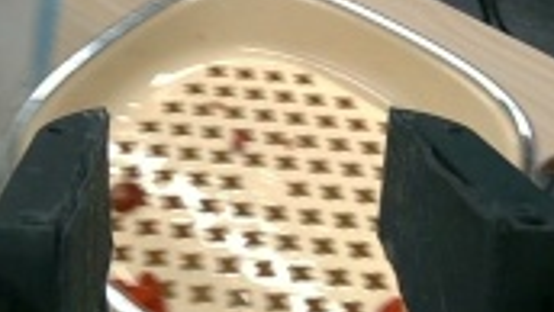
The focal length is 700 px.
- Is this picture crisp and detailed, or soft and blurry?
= It is soft and blurry, with little fine detail.
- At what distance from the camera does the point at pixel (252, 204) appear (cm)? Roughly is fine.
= 23
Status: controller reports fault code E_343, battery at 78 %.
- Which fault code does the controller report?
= The controller reports fault code E_343.
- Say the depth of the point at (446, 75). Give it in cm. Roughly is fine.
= 25
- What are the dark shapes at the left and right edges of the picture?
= Gripper fingers
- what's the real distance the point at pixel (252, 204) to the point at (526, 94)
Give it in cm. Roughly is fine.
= 25
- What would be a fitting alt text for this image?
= A cream-coloured pan with a pattern of dark marks and some red bits, seen between two dark gripper fingers.
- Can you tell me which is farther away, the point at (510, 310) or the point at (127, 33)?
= point at (127, 33)
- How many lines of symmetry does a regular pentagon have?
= A regular pentagon has five lines of symmetry.
